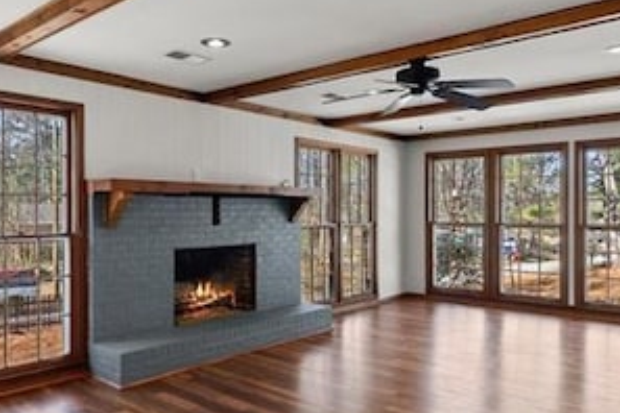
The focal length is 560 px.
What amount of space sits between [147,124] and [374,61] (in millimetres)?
2168

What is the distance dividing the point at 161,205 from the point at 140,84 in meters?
1.13

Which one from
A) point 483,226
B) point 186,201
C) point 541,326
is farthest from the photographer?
point 483,226

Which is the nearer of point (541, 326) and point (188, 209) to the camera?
point (188, 209)

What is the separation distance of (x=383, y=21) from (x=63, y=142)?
2.76m

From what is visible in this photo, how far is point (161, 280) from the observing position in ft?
16.7

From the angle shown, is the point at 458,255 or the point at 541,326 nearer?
the point at 541,326

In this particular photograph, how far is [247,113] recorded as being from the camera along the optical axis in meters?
6.17

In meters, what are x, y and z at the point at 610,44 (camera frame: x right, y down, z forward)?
(2.14, -1.16, 4.22)

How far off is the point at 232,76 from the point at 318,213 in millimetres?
2818

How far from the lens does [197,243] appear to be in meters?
5.43

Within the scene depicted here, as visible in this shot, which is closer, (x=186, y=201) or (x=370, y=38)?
(x=370, y=38)

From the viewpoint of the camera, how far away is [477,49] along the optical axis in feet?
13.2

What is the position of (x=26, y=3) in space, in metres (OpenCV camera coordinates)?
(-1.66, -1.18, 3.12)

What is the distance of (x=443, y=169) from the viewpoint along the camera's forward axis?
8.60 metres

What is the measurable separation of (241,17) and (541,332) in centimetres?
484

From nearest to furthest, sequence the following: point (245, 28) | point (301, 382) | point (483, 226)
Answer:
point (245, 28) < point (301, 382) < point (483, 226)

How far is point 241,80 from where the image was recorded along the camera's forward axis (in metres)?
5.17

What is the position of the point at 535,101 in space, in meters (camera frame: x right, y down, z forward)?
(2.27, -1.07, 5.89)

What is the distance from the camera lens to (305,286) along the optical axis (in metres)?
7.15

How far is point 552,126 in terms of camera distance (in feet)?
24.3

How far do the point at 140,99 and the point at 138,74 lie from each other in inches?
11.7

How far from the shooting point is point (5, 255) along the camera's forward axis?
4.12 m
